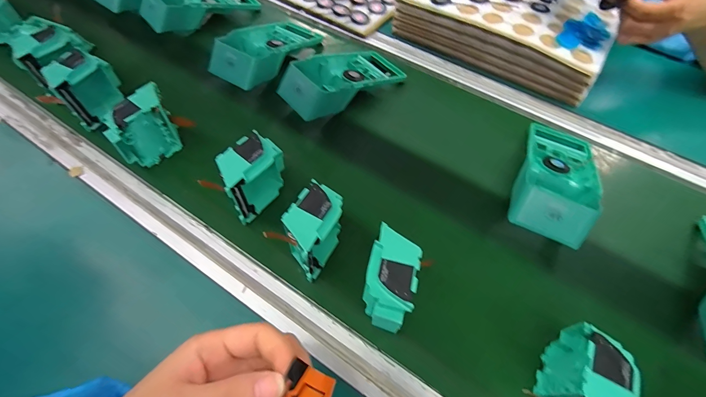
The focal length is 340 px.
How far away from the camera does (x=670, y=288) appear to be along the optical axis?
1.196ft

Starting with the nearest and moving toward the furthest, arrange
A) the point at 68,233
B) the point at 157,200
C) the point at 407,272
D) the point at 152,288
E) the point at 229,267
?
1. the point at 407,272
2. the point at 229,267
3. the point at 157,200
4. the point at 68,233
5. the point at 152,288

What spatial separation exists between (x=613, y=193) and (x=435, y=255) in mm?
249

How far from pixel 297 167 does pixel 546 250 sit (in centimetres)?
31.9

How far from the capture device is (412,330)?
0.36 m

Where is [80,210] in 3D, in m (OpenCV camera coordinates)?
(-0.362, 0.016, 0.447)

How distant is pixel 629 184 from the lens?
17.14 inches

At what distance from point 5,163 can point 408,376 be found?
52.7 centimetres

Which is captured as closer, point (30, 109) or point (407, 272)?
point (407, 272)

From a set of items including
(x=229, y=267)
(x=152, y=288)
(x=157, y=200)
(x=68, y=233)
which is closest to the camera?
(x=229, y=267)

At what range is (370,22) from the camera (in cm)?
59.3

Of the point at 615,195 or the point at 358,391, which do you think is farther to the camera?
the point at 615,195

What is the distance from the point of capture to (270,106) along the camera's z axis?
49.0 centimetres

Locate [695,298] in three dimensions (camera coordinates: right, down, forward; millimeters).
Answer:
(362, 106, 355)

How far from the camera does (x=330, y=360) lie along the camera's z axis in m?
0.31

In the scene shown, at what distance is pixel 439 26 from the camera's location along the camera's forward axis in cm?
54.5

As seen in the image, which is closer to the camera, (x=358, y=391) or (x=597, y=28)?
(x=358, y=391)

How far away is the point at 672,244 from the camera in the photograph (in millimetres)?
390

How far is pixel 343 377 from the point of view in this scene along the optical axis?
302mm

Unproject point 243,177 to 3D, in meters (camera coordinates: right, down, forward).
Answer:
(-0.109, -0.021, 0.334)

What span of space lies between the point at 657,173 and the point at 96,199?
745mm

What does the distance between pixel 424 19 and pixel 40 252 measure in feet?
2.17

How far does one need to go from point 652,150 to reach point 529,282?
292mm
